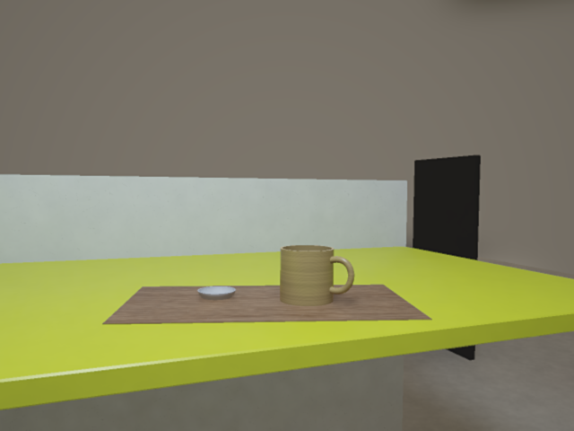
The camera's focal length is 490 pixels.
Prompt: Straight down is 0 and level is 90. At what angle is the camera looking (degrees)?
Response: 87

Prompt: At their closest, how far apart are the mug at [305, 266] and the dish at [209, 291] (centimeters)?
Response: 7

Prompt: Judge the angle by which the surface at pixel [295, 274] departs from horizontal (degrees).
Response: 90

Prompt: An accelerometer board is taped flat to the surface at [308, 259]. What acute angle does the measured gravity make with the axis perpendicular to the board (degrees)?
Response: 90

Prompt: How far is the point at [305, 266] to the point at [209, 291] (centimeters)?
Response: 18

